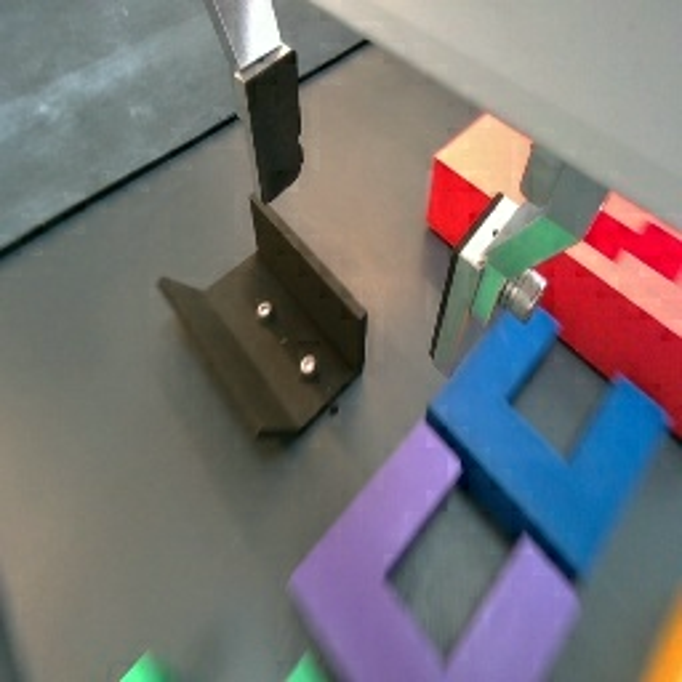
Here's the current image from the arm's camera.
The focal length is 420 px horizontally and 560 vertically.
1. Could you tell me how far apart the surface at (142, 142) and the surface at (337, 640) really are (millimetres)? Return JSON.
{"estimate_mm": 370}
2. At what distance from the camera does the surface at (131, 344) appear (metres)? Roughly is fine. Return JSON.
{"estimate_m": 0.31}
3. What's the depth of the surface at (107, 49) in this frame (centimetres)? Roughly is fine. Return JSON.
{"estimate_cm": 38}
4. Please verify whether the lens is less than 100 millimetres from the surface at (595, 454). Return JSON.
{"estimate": false}
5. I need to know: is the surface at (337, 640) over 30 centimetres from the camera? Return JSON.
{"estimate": false}
